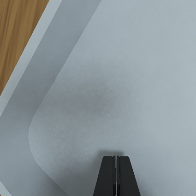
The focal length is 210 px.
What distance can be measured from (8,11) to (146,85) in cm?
13.3

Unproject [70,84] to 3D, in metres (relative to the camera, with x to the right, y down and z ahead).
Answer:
(-0.020, -0.010, 0.158)

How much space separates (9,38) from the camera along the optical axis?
182 mm

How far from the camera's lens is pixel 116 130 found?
0.478ft

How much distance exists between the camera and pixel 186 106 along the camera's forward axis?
12.6cm

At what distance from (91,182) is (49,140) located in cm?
4.7

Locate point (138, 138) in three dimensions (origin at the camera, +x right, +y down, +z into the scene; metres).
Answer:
(0.028, 0.028, 0.140)

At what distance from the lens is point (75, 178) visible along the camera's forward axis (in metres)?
0.162

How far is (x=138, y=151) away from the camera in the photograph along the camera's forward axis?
5.53 inches

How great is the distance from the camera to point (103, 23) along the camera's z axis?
0.472 feet

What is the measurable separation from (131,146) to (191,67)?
0.065 m

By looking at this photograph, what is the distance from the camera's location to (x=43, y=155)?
0.173 metres

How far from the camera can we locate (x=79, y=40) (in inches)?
6.00

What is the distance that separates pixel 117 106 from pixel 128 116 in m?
0.011

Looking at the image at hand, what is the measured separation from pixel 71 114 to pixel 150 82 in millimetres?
64

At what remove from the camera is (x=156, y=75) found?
132 millimetres

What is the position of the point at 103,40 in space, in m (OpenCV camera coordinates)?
(0.004, -0.041, 0.145)
